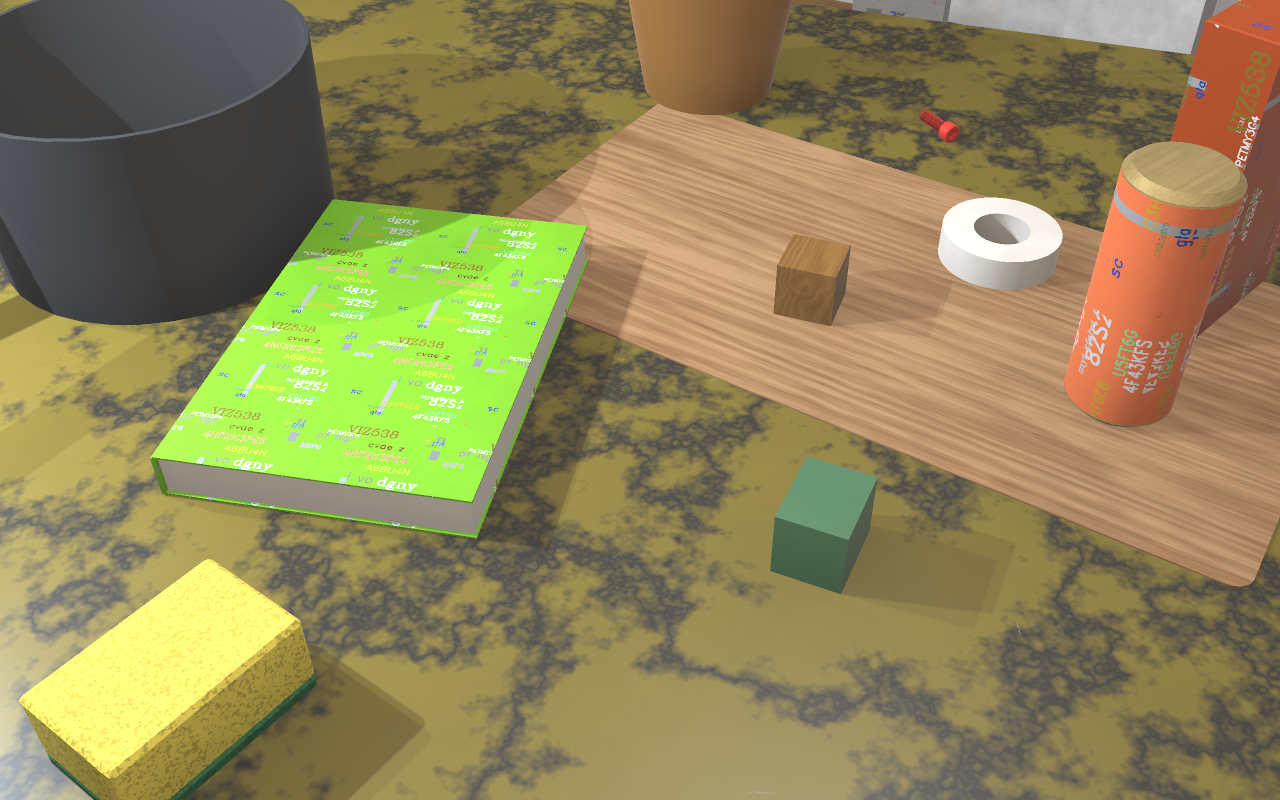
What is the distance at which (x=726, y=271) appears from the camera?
2.454 ft

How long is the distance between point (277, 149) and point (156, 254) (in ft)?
0.278

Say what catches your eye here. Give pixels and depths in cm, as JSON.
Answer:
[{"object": "sponge", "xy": [172, 689], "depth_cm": 47.9}, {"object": "bolt", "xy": [941, 126], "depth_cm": 85.6}]

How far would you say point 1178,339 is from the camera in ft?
1.985

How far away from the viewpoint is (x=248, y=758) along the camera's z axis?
1.652 ft

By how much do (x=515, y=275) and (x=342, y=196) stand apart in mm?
172

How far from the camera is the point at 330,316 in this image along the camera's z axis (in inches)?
26.69

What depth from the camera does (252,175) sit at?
27.28 inches

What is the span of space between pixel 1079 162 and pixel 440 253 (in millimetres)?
418

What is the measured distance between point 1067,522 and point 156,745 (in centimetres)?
39.7

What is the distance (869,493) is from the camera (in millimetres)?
563

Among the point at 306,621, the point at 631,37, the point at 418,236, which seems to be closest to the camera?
the point at 306,621

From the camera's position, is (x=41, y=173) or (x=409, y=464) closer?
(x=409, y=464)

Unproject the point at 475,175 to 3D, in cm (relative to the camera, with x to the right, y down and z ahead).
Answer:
(-10.5, -14.4, 83.2)

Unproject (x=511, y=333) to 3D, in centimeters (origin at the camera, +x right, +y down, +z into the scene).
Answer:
(-6.6, -3.4, 66.6)

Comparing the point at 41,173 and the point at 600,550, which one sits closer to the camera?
the point at 600,550

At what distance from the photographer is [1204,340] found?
0.696 m

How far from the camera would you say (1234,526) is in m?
0.593
